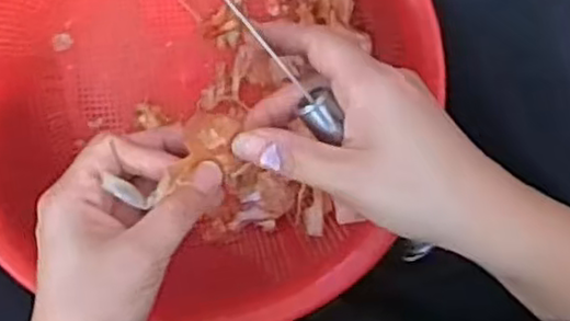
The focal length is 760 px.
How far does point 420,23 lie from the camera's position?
391 mm

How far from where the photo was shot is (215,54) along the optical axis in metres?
0.46

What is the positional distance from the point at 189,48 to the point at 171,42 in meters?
0.01

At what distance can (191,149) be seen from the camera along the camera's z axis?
1.122 feet

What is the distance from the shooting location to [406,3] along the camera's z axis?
39.1cm

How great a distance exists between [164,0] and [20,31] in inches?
3.52

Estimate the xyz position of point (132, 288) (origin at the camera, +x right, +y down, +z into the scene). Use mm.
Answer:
(-66, 55, 324)

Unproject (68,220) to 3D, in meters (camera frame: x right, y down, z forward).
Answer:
(-0.095, 0.027, 0.328)

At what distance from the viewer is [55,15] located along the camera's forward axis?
450 millimetres

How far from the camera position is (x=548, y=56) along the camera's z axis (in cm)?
39.2

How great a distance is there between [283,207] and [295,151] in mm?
127

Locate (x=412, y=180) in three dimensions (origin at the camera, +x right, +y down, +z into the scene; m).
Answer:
(0.051, 0.008, 0.321)

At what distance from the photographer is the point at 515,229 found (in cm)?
32.8

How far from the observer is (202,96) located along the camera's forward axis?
46.8 cm

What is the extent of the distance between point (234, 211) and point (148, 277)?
5.93 inches

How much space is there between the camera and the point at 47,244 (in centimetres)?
33.1

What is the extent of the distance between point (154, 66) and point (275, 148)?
15.6cm
